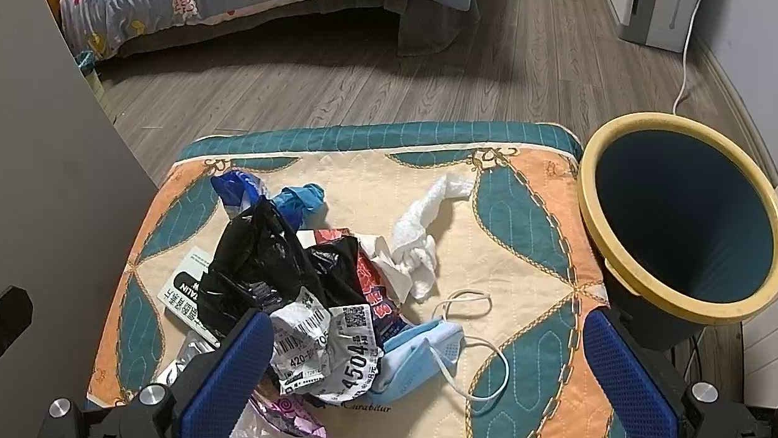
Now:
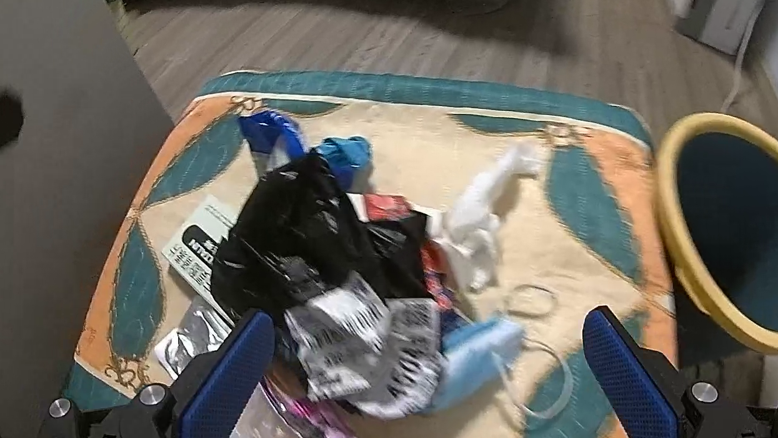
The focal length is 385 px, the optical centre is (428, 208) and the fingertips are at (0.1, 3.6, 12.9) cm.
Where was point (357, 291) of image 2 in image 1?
[305, 301]
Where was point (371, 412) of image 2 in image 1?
[330, 401]
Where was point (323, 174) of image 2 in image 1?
[272, 214]
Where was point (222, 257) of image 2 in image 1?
[205, 288]
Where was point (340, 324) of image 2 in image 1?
[295, 328]
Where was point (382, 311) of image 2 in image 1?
[324, 314]
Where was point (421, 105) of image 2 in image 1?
[366, 150]
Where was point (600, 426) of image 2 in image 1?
[546, 408]
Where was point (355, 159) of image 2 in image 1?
[309, 203]
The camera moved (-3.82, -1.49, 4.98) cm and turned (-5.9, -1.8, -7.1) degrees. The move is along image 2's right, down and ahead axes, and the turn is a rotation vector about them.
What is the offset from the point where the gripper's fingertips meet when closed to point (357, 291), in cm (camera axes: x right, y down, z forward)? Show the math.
Same point in image 1: (305, 301)
Lens distortion: small
Without the rotation = (305, 301) rotated by (5.9, 1.8, 7.1) degrees = (312, 245)
Shift in y = 245 - 291 = -46 px
Pixels from centre = 245 - 208 = 37 px
Depth = (focal length × move down - pixels from centre × move ahead) / shift = (385 × (-1.49) - 37 × 4.98) / (-46) = (-573.65 - 184.26) / (-46) = -757.91 / (-46) = 16.5 cm
Right of the camera ≈ -3.1 cm
Down from the camera ≈ 3.7 cm
From the fingertips = (right, down, depth) - fingertips = (-3.1, 3.7, 16.5) - (0.1, 3.6, 12.9) = (-3.2, 0.1, 3.6) cm
Between the fingers? no
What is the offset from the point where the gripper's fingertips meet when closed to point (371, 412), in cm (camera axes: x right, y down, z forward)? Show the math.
Same point in image 1: (330, 401)
Lens distortion: significant, but it mostly cancels in the depth
Without the rotation = (330, 401) rotated by (5.9, 1.8, 7.1) degrees = (327, 341)
Shift in y = 341 - 412 = -71 px
Pixels from centre = 341 - 208 = 133 px
Depth = (focal length × move down - pixels from centre × move ahead) / shift = (385 × (-1.49) - 133 × 4.98) / (-71) = (-573.65 - 662.34) / (-71) = -1235.99 / (-71) = 17.4 cm
Right of the camera ≈ -2.9 cm
Down from the camera ≈ 10.3 cm
From the fingertips = (right, down, depth) - fingertips = (-2.9, 10.3, 17.4) - (0.1, 3.6, 12.9) = (-3.0, 6.7, 4.5) cm
Between the fingers? no
